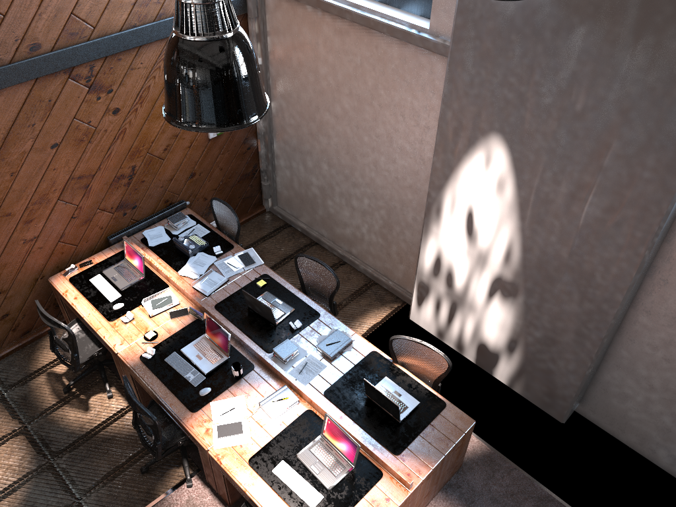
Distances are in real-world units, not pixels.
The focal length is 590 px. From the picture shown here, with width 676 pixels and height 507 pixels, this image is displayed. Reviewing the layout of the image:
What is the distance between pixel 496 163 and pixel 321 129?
8.15 feet

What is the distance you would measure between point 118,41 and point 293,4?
1764 millimetres

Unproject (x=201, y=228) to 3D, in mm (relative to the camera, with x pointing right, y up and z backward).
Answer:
(-1564, 290, -6684)

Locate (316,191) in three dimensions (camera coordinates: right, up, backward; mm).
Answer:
(-265, 764, -7244)

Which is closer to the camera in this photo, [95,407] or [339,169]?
[95,407]

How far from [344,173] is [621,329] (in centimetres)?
328

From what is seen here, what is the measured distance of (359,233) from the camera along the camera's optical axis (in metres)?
7.02

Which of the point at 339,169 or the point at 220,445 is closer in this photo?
the point at 220,445

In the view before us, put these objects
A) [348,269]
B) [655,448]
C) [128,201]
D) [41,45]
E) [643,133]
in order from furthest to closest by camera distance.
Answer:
[348,269], [128,201], [655,448], [41,45], [643,133]

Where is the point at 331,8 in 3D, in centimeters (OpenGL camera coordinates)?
(-7, 232, -553)

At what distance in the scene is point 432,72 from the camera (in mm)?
5131

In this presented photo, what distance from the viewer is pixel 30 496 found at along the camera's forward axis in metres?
5.09

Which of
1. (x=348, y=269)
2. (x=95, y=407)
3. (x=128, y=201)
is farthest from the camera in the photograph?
(x=348, y=269)

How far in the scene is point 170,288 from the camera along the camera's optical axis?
235 inches

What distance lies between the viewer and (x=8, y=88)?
16.4ft

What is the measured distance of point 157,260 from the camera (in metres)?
6.29

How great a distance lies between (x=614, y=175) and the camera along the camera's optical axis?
4.04 meters

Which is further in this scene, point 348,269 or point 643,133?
point 348,269

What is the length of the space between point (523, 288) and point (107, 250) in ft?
14.2

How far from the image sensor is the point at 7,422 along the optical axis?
5.63 meters

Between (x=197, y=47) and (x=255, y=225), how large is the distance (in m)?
5.81

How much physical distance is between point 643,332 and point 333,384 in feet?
8.64

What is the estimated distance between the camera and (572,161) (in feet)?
13.8
